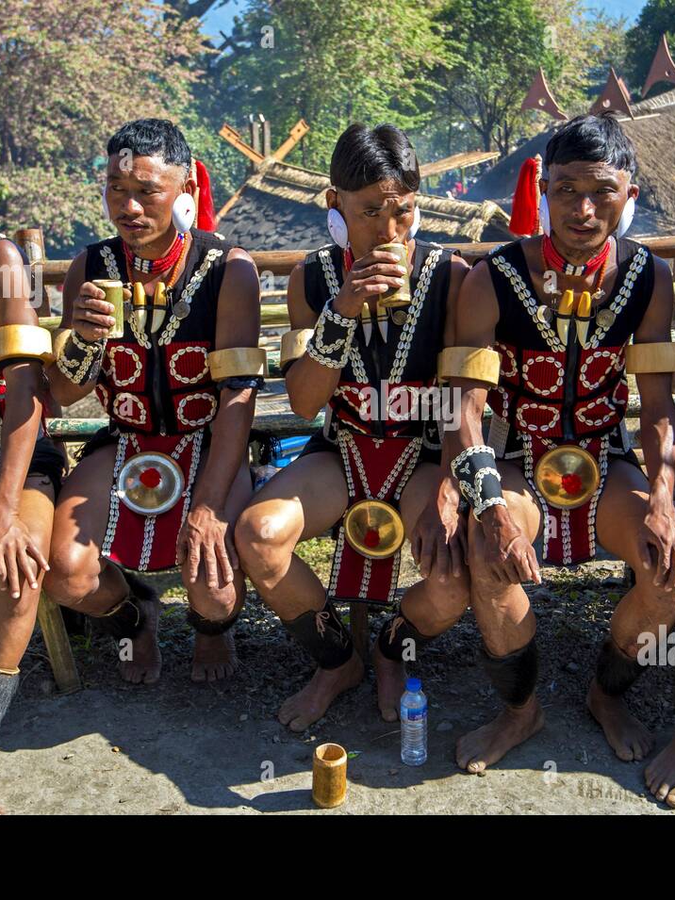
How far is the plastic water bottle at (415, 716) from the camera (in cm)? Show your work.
Endpoints: (413, 677), (413, 766)
True size ≈ 30.0 cm
Size in the image = 766 - 677 = 89 px
Focal length ≈ 1010 px
Distance from the camera = focal length · true size / size in the image = 1010 · 30.0 / 89 = 340.4 cm
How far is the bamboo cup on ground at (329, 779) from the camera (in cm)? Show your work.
Endpoints: (330, 742), (329, 809)
True size ≈ 20.8 cm
Size in the image = √((330 - 329)² + (809 - 742)²) = 67 px
Distance from the camera = focal length · true size / size in the image = 1010 · 20.8 / 67 = 313.6 cm
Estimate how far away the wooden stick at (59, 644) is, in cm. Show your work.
Endpoints: (44, 595), (71, 693)
True size ≈ 38.3 cm
Size in the image = √((71 - 44)² + (693 - 595)²) = 102 px
Distance from the camera = focal length · true size / size in the image = 1010 · 38.3 / 102 = 379.2 cm
